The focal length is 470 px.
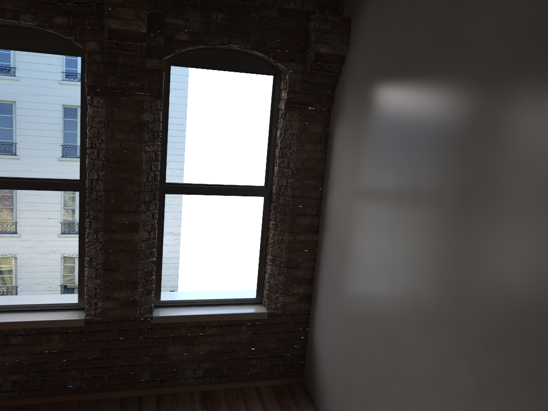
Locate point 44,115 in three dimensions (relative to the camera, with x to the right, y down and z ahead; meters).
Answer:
(-1.70, -0.50, 3.51)

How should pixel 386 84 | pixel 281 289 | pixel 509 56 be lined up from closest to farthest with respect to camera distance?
1. pixel 509 56
2. pixel 386 84
3. pixel 281 289

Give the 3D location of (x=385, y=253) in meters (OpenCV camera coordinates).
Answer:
(0.68, 0.43, 2.92)

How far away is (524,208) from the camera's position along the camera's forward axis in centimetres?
186

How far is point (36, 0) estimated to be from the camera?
315cm

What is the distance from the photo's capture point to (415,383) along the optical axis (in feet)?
8.37

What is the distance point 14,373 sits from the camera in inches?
142

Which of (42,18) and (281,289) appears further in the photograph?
(281,289)

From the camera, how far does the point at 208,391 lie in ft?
13.2

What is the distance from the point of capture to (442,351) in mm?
2326

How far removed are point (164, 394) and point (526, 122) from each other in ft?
11.3

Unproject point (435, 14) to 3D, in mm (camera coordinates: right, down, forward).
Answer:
(848, -885, 2484)

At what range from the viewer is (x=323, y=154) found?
3.91 meters

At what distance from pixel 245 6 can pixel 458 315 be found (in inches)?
99.9

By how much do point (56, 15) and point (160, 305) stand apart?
2.34 meters

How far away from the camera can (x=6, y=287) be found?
365 cm

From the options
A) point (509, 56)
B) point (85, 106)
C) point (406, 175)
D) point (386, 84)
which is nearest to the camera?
point (509, 56)

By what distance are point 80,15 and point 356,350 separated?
9.74ft

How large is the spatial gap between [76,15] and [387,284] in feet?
8.89

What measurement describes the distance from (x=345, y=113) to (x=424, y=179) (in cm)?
119

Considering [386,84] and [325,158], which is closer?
[386,84]

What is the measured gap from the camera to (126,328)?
149 inches

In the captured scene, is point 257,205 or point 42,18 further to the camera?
point 257,205
